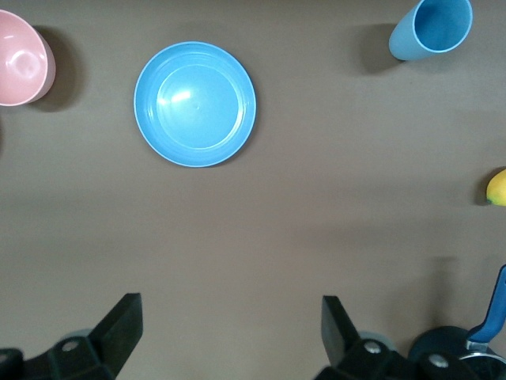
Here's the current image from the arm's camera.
Say someone nudges the pink bowl at column 27, row 59 straight away from the middle of the picture. Would it slide left or right?
=> left
With the gripper at the image centre, which of its sides is more likely to bump the pink bowl at column 27, row 59, left or right?
=> left
